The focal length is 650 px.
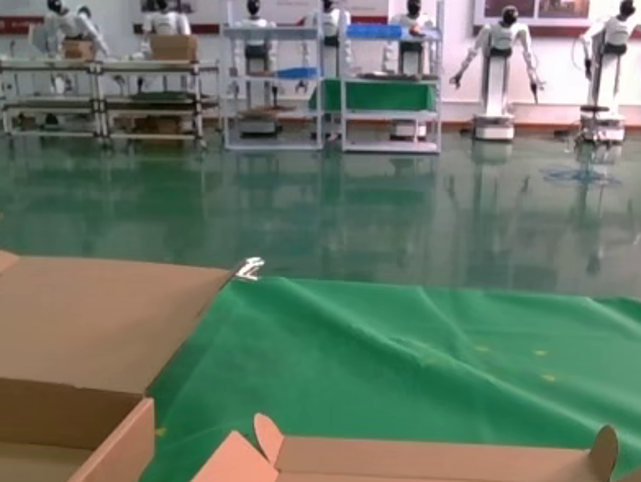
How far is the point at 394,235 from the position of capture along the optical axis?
364.8 centimetres

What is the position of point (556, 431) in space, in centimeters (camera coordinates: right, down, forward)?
(19.7, 16.0, 52.1)

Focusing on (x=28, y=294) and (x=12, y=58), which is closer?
(x=28, y=294)

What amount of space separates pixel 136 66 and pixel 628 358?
19.571 ft

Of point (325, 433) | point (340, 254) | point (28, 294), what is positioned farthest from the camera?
point (340, 254)

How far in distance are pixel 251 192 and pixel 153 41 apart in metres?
2.280

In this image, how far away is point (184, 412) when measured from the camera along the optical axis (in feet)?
1.812

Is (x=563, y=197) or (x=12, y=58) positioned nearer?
(x=563, y=197)

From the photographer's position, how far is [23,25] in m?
6.480

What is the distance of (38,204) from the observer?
4.273 metres

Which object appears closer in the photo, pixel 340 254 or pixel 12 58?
pixel 340 254

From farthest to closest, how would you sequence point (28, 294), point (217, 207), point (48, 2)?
point (48, 2) → point (217, 207) → point (28, 294)

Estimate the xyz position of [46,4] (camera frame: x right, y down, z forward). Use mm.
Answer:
(-2650, -2292, 6418)

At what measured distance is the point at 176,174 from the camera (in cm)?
510.6

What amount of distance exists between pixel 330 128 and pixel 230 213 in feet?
7.459

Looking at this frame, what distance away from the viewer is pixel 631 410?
558 mm

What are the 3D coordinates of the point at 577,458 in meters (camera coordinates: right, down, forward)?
(0.196, 0.166, 0.473)

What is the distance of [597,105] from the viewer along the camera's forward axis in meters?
5.421

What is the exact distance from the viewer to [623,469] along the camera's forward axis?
0.474 m

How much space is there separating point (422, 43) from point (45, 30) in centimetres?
358.4

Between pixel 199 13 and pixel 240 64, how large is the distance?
69.9 centimetres

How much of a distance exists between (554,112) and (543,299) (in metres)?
5.671

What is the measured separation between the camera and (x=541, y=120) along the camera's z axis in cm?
603.2
